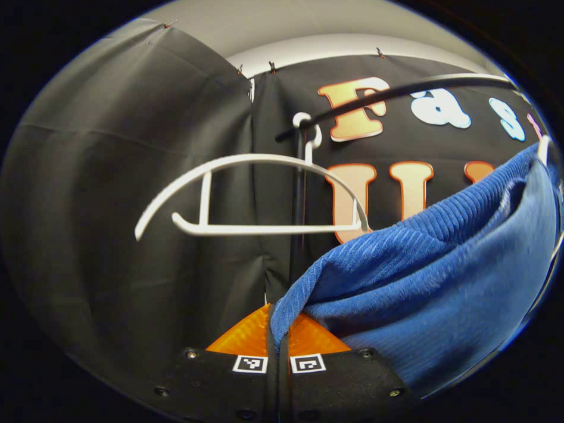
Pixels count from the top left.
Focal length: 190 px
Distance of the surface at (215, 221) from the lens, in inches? about 22.3 in
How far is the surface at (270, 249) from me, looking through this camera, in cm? about 72.6 cm
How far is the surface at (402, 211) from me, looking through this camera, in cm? about 47.0 cm
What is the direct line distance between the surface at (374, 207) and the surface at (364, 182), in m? about 0.090 m
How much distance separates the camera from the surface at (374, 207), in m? about 0.516 m
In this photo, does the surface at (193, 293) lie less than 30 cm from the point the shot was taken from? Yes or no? no
